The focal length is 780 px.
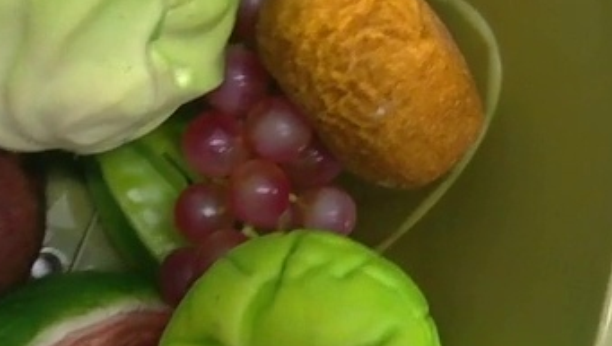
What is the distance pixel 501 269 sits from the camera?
0.20 metres

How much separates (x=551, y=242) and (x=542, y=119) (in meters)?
0.03

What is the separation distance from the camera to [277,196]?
21.4 cm

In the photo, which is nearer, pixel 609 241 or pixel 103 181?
pixel 609 241

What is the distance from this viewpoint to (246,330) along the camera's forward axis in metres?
0.16

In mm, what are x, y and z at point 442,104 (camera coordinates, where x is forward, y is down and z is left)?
(196, -16, -33)

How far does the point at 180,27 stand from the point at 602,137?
0.335 ft

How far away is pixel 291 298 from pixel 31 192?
0.266ft

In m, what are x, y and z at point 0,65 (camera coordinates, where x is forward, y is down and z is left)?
(0.167, -0.022, 0.064)

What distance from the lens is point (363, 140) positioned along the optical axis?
199 mm

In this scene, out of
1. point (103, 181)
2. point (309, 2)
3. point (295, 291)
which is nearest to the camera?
point (295, 291)

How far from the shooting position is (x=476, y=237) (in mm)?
218

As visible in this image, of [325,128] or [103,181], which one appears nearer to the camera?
[325,128]

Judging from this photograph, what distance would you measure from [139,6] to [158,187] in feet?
0.27

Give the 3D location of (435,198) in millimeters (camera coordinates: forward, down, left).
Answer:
(240, 8, -39)

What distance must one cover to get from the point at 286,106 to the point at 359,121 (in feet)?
0.09

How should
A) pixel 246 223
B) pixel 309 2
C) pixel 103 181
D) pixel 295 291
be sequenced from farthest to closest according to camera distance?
1. pixel 103 181
2. pixel 246 223
3. pixel 309 2
4. pixel 295 291

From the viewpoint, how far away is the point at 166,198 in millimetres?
240

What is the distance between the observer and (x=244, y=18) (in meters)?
0.22

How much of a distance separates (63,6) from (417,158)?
0.09 meters

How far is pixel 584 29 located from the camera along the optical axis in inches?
7.70

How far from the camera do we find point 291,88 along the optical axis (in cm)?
20.1

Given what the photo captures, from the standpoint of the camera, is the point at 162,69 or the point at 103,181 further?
the point at 103,181
